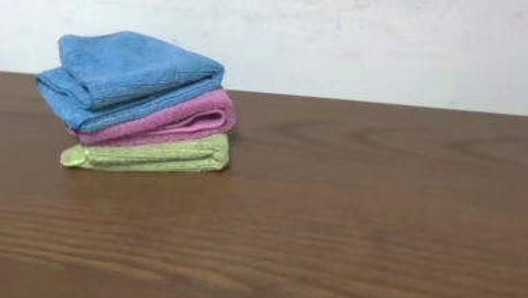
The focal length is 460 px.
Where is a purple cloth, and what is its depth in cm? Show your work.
Pixel: (198, 118)
Opposite edges: (99, 145), (232, 107)
Apparent size = sqrt((232 - 99)^2 + (145 - 107)^2) = 138 px
Actual size ≈ 13.2 cm
Distance from the camera = focal length * actual size / apparent size = 460 * 13.2 / 138 = 44.0 cm
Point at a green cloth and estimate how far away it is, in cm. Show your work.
Pixel: (195, 155)
Opposite edges: (64, 164), (227, 151)
Apparent size = sqrt((227 - 64)^2 + (164 - 151)^2) = 164 px
Actual size ≈ 15.4 cm
Distance from the camera = focal length * actual size / apparent size = 460 * 15.4 / 164 = 43.2 cm
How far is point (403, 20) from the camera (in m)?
0.570
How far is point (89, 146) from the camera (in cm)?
42.0
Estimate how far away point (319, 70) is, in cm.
61.6
